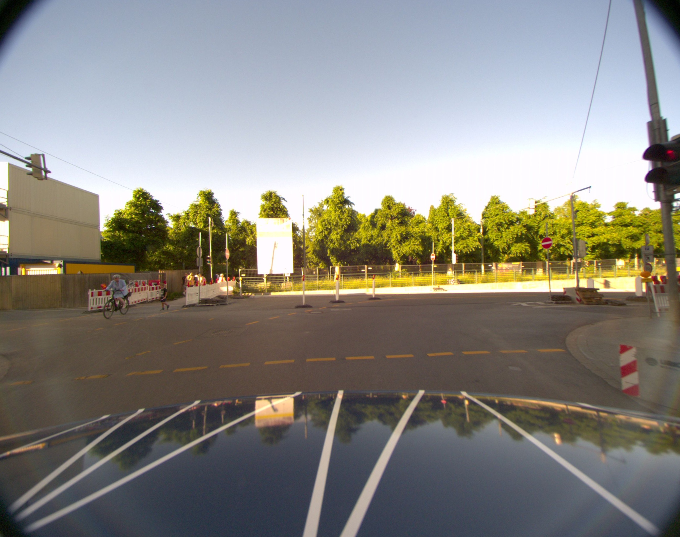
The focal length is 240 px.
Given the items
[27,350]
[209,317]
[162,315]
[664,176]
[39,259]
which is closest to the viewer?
[664,176]

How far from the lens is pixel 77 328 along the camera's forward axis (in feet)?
27.4

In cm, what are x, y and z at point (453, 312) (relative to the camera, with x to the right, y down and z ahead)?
(479, 177, 1018)

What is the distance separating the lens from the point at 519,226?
92.5 feet

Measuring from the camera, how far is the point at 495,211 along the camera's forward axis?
29.4 meters

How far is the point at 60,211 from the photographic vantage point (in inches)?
685

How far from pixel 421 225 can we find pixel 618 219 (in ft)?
88.2

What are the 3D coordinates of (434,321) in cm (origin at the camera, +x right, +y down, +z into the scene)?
(325, 175, 832)

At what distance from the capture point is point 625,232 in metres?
32.9

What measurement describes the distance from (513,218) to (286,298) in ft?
92.0

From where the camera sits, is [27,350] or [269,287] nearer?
[27,350]

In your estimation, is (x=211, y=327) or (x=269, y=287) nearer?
(x=211, y=327)

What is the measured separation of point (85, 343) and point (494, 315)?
13.2m

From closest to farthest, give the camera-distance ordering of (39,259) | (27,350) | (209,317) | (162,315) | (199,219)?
(27,350) → (209,317) → (162,315) → (39,259) → (199,219)

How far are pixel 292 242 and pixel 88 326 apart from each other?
1408 centimetres

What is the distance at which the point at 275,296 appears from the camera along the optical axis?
1800 centimetres

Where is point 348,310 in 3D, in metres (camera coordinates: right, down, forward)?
(0.33, 1.80, 10.83)

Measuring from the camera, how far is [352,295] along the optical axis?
18605 mm

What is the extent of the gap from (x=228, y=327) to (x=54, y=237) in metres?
19.5

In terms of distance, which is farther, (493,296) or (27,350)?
(493,296)

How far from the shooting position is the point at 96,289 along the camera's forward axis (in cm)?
1416

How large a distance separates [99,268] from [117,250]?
7.10 meters

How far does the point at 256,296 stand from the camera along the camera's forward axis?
715 inches
